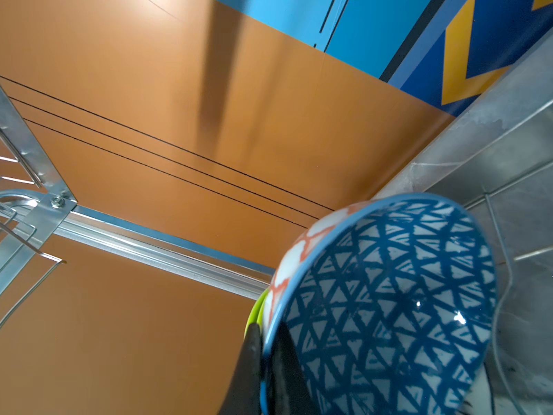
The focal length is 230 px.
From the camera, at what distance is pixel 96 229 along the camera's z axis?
0.629 meters

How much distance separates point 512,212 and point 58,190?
1.246 feet

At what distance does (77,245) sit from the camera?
629 millimetres

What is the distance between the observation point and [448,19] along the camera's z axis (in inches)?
8.03

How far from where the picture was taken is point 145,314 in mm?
604

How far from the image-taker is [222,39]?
0.806ft

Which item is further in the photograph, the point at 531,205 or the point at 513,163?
the point at 531,205

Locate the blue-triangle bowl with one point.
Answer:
[386,305]

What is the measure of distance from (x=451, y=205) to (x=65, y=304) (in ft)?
2.569

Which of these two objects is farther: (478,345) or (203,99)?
(203,99)

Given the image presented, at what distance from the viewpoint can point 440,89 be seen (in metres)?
0.245

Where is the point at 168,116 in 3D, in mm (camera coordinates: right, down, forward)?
(-158, -123, 330)

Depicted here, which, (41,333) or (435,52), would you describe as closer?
(435,52)

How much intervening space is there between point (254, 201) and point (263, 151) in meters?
0.114

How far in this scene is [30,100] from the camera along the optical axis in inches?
13.82

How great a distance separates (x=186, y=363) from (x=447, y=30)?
736mm

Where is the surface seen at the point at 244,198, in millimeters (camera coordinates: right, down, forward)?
(-62, -16, 438)

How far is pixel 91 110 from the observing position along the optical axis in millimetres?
347
